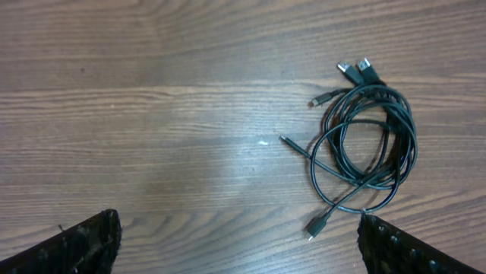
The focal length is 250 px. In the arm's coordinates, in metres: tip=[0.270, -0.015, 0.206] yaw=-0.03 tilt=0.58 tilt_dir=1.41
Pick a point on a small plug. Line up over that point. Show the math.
Small plug: at (368, 72)
Where the gripper would land: (227, 184)
Error right in the image ≈ 0.186 m
Error up in the image ≈ 0.150 m
Image right, in the arm's axes = (cos(yaw), sin(yaw)) = (cos(-0.03), sin(-0.03)) = (1.000, -0.030)
Image up, in the arm's axes = (-sin(yaw), cos(yaw)) = (0.030, 1.000)
Move = error right · image right + error up · image up = 0.186 · (1.000, -0.030) + 0.150 · (0.030, 1.000) = (0.191, 0.144) m
Target = tip + move = (0.270, -0.015) + (0.191, 0.144) = (0.461, 0.129) m
Distance to move = √(0.191² + 0.144²) = 0.239 m
Lined up before the move (within 0.02 m)? 0.239 ≥ 0.02, so no
